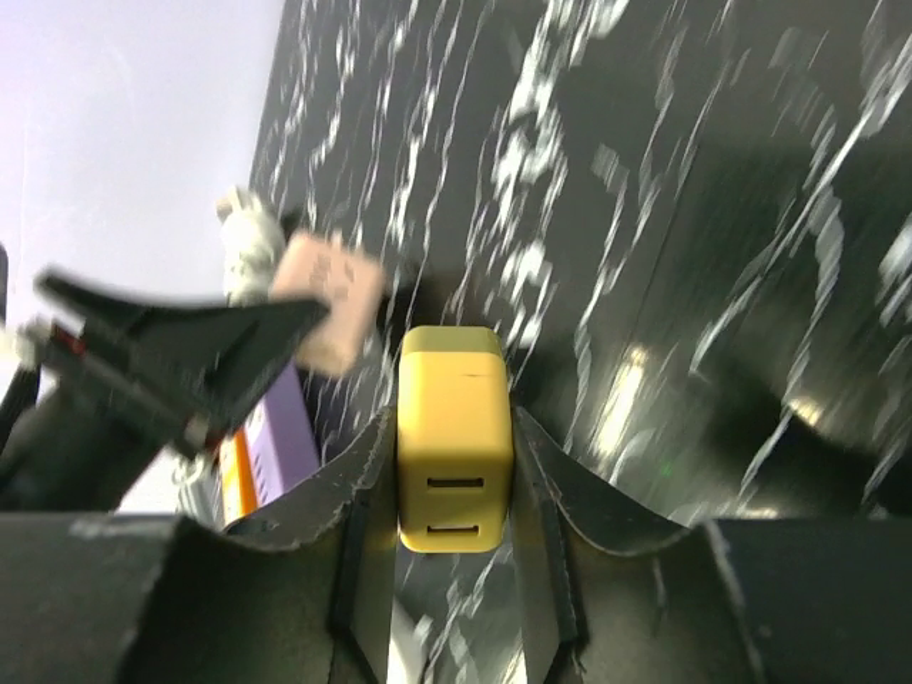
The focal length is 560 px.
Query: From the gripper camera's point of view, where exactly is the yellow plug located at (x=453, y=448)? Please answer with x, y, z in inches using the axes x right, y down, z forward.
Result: (-0.1, 0.8, 4.7)
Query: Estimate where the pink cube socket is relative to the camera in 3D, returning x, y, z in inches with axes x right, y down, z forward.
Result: (-3.1, -1.7, 12.0)
